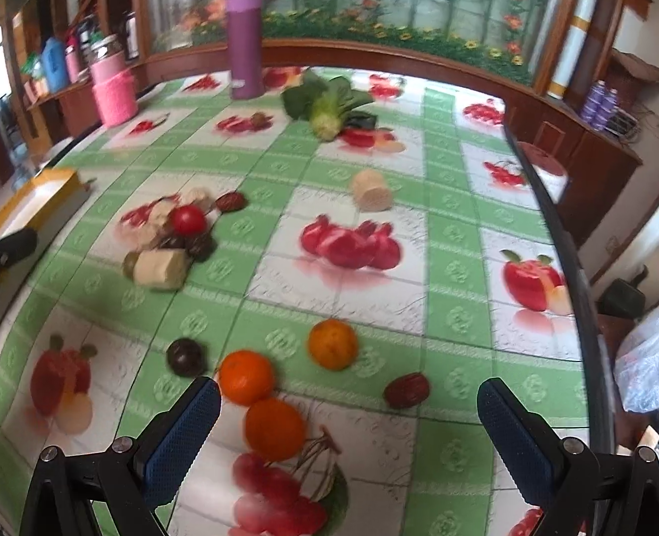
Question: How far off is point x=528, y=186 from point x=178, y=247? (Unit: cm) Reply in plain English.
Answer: 42.6 centimetres

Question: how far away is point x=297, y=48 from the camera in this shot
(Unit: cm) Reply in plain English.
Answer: 100.0 centimetres or so.

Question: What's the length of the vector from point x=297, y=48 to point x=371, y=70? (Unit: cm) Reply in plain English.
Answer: Looks like 31.2 centimetres.

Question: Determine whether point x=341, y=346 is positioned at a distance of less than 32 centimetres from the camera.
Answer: Yes.

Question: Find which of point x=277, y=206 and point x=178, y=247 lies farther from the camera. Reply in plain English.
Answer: Point x=277, y=206, it's more distant.

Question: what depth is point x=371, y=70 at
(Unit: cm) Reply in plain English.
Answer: Approximately 103.3 centimetres.

